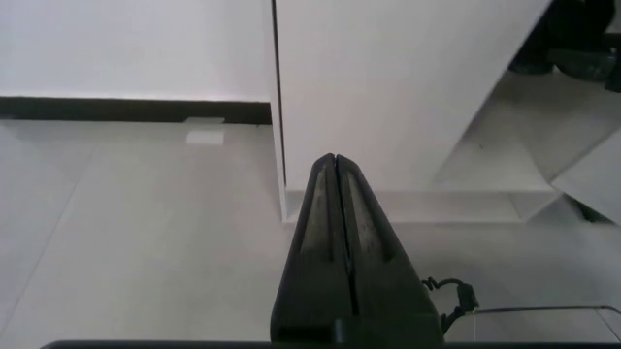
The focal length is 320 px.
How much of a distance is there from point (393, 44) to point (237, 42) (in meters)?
0.269

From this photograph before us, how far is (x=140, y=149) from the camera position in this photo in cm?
51.4

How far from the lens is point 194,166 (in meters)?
0.505

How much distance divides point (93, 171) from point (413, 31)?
19.47 inches

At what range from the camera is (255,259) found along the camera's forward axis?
433 millimetres

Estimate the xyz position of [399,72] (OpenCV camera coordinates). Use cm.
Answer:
(7.3, -8.8, 25.9)

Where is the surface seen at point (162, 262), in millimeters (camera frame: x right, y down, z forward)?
(-197, 112, 421)

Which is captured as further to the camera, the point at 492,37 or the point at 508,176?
the point at 508,176

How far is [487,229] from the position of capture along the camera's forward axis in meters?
0.482

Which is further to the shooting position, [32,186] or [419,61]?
[32,186]

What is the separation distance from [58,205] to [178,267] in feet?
0.681

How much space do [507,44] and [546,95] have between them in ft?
0.821

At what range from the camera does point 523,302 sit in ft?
1.390

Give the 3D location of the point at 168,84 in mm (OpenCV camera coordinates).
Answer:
(-221, -147, 490)

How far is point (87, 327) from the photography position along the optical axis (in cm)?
37.2

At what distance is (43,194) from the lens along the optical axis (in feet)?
1.510

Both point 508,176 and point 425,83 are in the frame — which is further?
point 508,176

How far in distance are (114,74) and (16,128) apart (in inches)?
8.29

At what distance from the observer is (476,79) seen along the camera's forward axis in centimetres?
26.6

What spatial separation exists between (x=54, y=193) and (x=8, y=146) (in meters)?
0.133

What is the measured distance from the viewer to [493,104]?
0.482 meters
